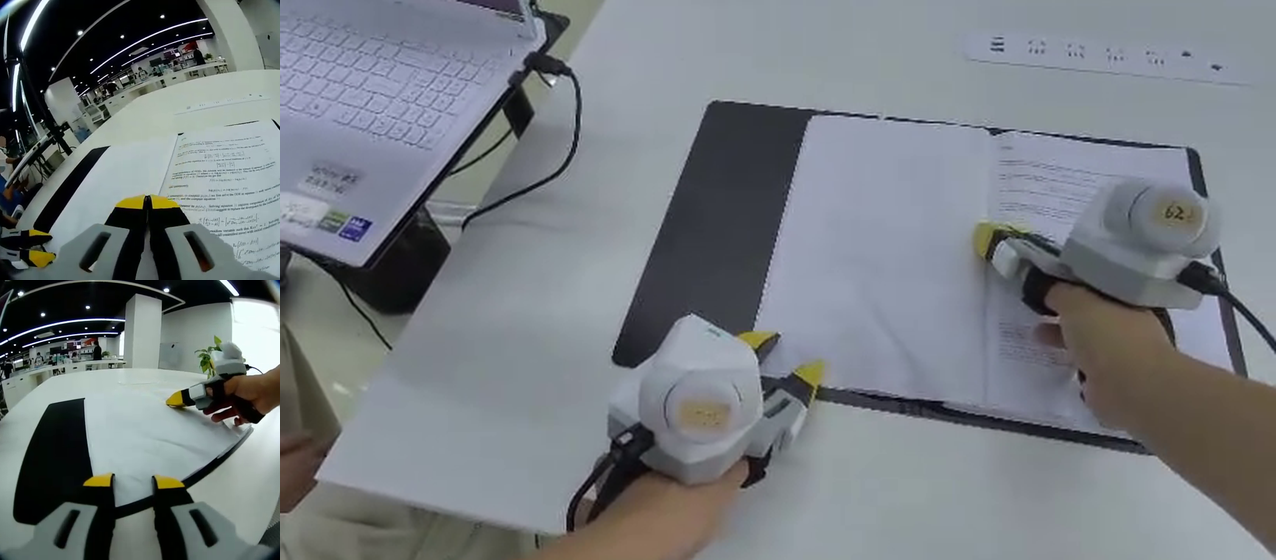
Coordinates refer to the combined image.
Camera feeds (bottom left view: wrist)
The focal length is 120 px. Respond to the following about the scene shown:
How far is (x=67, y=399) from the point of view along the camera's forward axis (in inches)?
12.55

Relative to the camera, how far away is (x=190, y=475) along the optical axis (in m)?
0.125

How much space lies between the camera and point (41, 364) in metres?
3.663

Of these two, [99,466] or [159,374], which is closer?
[99,466]

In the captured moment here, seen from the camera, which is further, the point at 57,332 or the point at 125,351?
the point at 57,332

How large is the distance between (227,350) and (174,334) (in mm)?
3746

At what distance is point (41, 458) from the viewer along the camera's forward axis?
0.408 feet

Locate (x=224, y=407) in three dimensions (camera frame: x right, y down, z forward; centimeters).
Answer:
(17.0, -2.5, 20.2)

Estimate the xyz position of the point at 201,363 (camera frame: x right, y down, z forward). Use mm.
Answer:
(488, -443, 803)

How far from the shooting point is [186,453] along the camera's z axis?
15.3 cm

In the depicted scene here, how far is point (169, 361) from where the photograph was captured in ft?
10.641

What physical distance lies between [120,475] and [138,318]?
3084 millimetres

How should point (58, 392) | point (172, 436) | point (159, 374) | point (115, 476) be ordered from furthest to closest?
point (159, 374) → point (58, 392) → point (172, 436) → point (115, 476)

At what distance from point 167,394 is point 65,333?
7.251 meters

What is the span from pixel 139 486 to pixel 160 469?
1.33 inches

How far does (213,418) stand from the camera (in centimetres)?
22.0

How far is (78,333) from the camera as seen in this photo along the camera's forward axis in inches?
186.30
